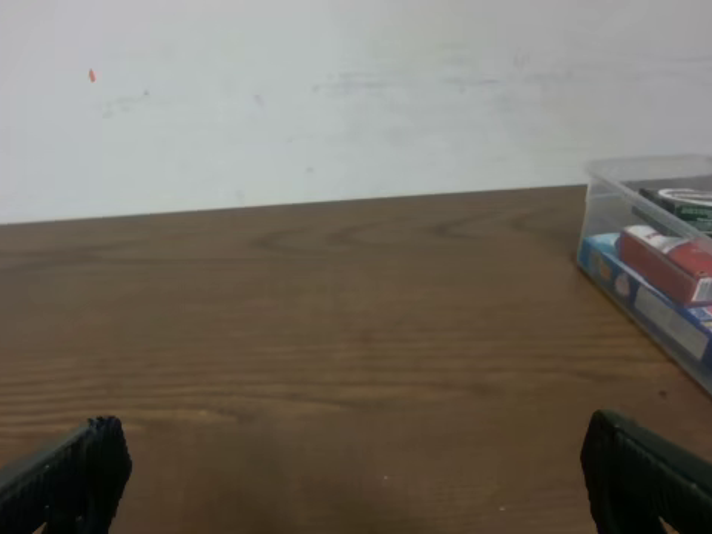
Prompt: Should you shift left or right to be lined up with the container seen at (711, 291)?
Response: Right

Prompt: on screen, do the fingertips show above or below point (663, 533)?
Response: Above

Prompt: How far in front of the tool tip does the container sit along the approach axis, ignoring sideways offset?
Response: 0.231m

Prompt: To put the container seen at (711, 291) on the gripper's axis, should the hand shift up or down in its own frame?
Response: Down

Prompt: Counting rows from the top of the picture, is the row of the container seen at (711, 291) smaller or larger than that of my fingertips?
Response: Smaller

